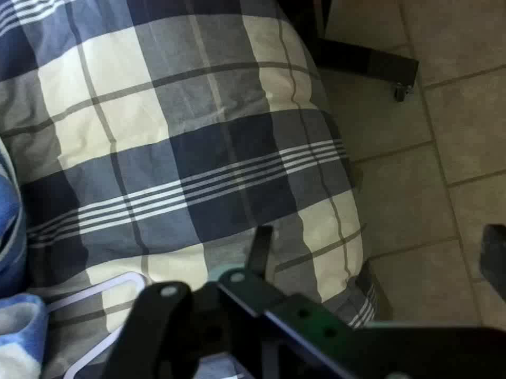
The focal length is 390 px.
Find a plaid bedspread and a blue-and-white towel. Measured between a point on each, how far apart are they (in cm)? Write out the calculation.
Plaid bedspread: at (153, 101), depth ≈ 52.7 cm
Blue-and-white towel: at (5, 313), depth ≈ 50.0 cm
Gap in the image plane ≈ 33.3 cm
Depth gap = 52.7 - 50.0 = 2.7 cm
Total distance = √(gap in the image plane² + depth gap²) = √(33.3² + 2.7²) = 33.4 cm
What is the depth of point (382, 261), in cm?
123.4
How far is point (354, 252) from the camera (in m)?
0.677
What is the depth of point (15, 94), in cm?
54.1
